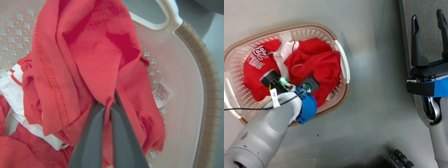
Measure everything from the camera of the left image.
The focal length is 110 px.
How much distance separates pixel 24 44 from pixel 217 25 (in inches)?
18.68

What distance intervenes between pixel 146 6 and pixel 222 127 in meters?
0.360

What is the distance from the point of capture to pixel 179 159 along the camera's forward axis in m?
0.098

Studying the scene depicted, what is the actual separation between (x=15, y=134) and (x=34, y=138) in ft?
0.114

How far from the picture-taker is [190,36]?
0.294 ft

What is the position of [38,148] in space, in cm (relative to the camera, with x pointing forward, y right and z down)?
(15.7, -10.3, 9.1)

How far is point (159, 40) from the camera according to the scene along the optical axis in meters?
0.110

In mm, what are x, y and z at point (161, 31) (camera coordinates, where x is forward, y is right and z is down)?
(103, 45, -48)

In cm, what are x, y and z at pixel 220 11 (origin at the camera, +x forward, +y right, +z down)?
(24.1, 24.2, -16.2)

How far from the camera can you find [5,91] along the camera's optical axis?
0.472ft

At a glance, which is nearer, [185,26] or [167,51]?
[185,26]

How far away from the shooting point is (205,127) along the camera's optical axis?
86 mm

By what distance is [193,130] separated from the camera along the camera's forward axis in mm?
94

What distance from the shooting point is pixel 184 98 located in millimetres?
108

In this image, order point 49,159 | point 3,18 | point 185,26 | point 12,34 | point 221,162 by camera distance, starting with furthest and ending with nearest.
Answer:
point 221,162 → point 49,159 → point 12,34 → point 3,18 → point 185,26

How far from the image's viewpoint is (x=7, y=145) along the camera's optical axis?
14.0 cm

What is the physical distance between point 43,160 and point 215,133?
189mm

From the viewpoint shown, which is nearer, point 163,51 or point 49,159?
point 163,51

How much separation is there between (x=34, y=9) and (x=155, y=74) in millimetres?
157

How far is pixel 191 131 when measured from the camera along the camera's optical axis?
0.314 feet

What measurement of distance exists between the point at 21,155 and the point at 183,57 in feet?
0.703

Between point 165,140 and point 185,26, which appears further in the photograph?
point 165,140

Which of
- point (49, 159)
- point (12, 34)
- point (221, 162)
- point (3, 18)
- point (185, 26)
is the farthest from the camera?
point (221, 162)
